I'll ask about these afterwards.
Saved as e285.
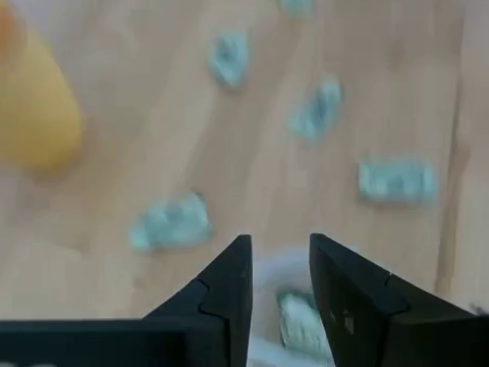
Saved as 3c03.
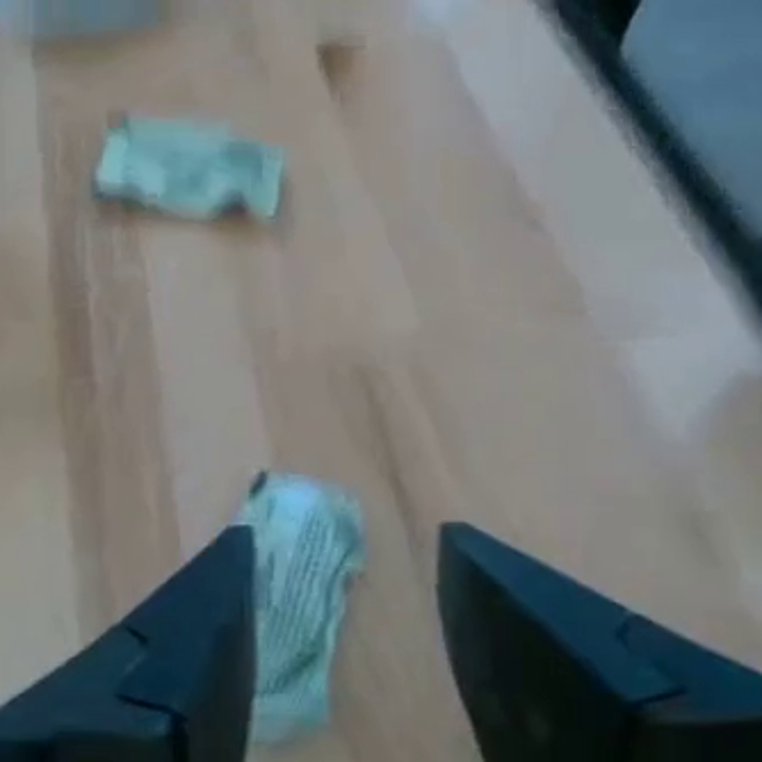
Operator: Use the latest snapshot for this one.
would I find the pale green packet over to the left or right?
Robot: left
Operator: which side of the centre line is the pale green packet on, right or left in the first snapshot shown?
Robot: right
